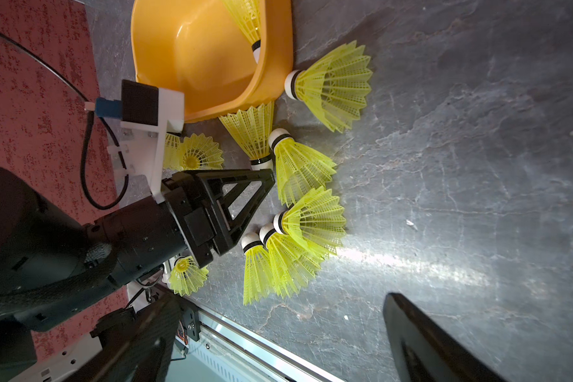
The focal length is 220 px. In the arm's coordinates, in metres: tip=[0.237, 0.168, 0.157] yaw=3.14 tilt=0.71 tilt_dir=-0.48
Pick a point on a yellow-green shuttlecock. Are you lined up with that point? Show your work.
Yellow-green shuttlecock: at (332, 87)
Going straight down, the gripper lands at: (373, 220)
Gap right in the picture ≈ -0.035 m
Gap up in the picture ≈ 0.114 m
Picture right, in the arm's axes = (cos(yaw), sin(yaw)) = (cos(3.14), sin(3.14)) = (-1.000, 0.002)
Picture up, in the arm's axes = (-sin(yaw), cos(yaw)) = (-0.002, -1.000)
Move = gap right × picture right + gap up × picture up = -0.035 × (-1.000, 0.002) + 0.114 × (-0.002, -1.000) = (0.035, -0.114) m
Goal = tip + move = (0.237, 0.168) + (0.035, -0.114) = (0.272, 0.054) m
Distance to move = √(0.035² + (-0.114)²) = 0.119 m
Lined up (within 0.02 m)? 0.119 ≥ 0.02, so no
